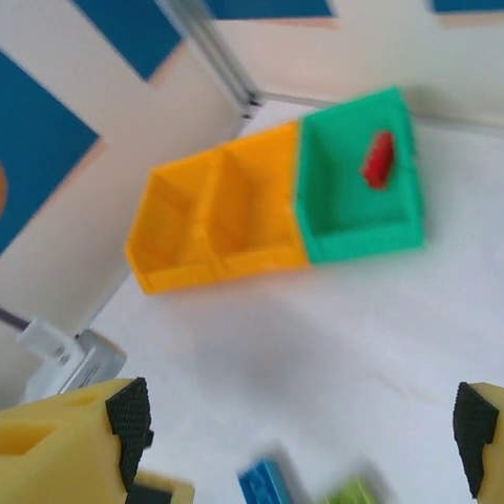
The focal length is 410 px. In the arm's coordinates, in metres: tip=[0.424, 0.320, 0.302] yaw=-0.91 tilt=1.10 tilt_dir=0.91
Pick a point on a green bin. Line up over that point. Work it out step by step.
Green bin: pixel (361, 233)
Spot straight below the gripper: (461, 484)
Gap right in the picture: about -0.048 m
Gap up in the picture: about 0.218 m
Picture right, in the arm's axes = (cos(yaw), sin(yaw)) = (cos(-0.91), sin(-0.91)) = (0.614, -0.790)
Picture up, in the arm's axes = (-sin(yaw), cos(yaw)) = (0.790, 0.614)
Move = gap right * picture right + gap up * picture up = -0.048 * (0.614, -0.790) + 0.218 * (0.790, 0.614) = (0.143, 0.172) m
New position = tip + move = (0.424, 0.320) + (0.143, 0.172) = (0.567, 0.492) m
Length of the move = sqrt(0.143^2 + 0.172^2) = 0.224 m
Lined up before the move (within 0.02 m)? 0.224 >= 0.02, so no
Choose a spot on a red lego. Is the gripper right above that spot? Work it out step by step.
Red lego: pixel (379, 159)
Spot straight below the gripper: (461, 484)
Gap right in the picture: about -0.022 m
Gap up in the picture: about 0.321 m
Picture right, in the arm's axes = (cos(yaw), sin(yaw)) = (cos(-0.91), sin(-0.91)) = (0.614, -0.790)
Picture up, in the arm's axes = (-sin(yaw), cos(yaw)) = (0.790, 0.614)
Move = gap right * picture right + gap up * picture up = -0.022 * (0.614, -0.790) + 0.321 * (0.790, 0.614) = (0.240, 0.214) m
New position = tip + move = (0.424, 0.320) + (0.240, 0.214) = (0.664, 0.534) m
Length of the move = sqrt(0.240^2 + 0.214^2) = 0.322 m
Lined up (within 0.02 m)? 0.322 >= 0.02, so no
